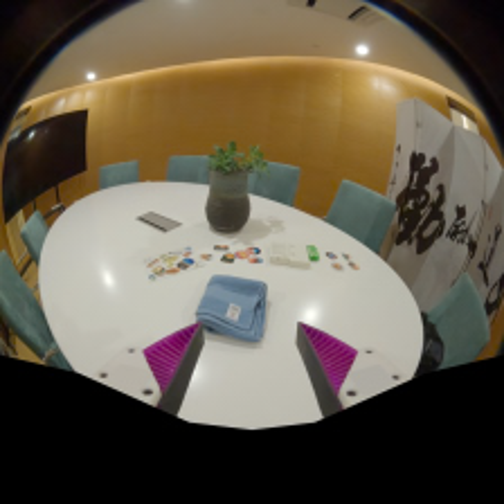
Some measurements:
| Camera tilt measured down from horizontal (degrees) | 33 degrees |
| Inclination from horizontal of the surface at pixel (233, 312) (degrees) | 9 degrees |
